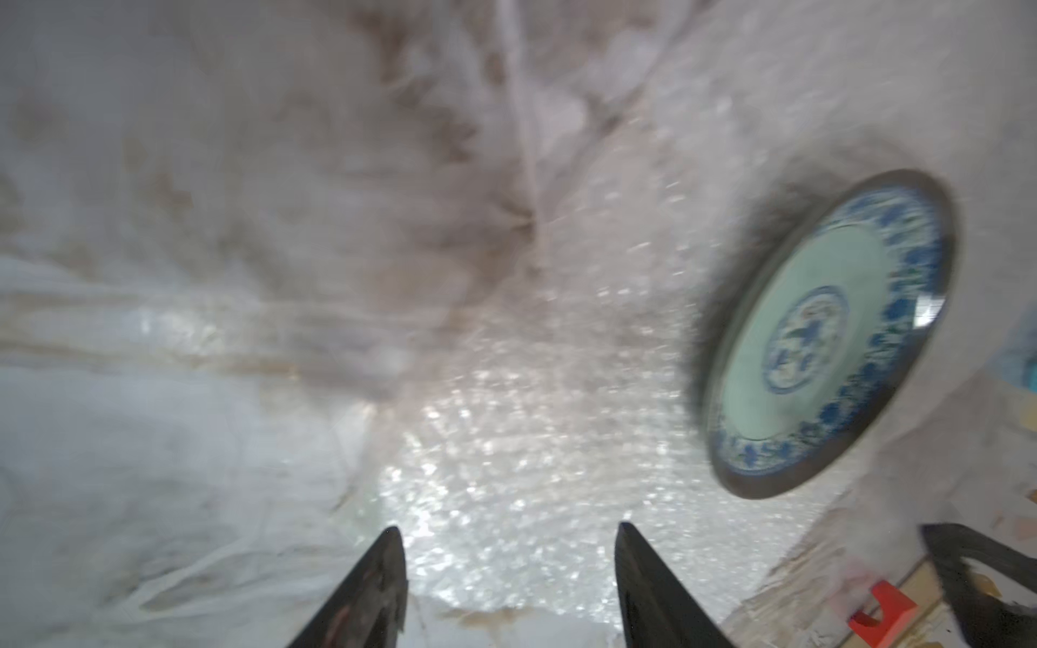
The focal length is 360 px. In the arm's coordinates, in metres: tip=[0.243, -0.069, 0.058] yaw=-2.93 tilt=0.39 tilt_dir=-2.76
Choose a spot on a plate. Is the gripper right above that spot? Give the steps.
Plate: pixel (830, 330)
Spot straight below the gripper: (467, 429)
Error right in the image ≈ 0.194 m
Error up in the image ≈ 0.007 m
Image right, in the arm's axes = (cos(yaw), sin(yaw)) = (cos(-2.93), sin(-2.93)) = (-0.978, -0.210)
Image up, in the arm's axes = (-sin(yaw), cos(yaw)) = (0.210, -0.978)
Move = error right · image right + error up · image up = 0.194 · (-0.978, -0.210) + 0.007 · (0.210, -0.978) = (-0.188, -0.048) m
New position = tip + move = (0.243, -0.069) + (-0.188, -0.048) = (0.055, -0.117) m
Length of the move = √((-0.188)² + (-0.048)²) = 0.194 m
Lined up (within 0.02 m)? 0.194 ≥ 0.02, so no
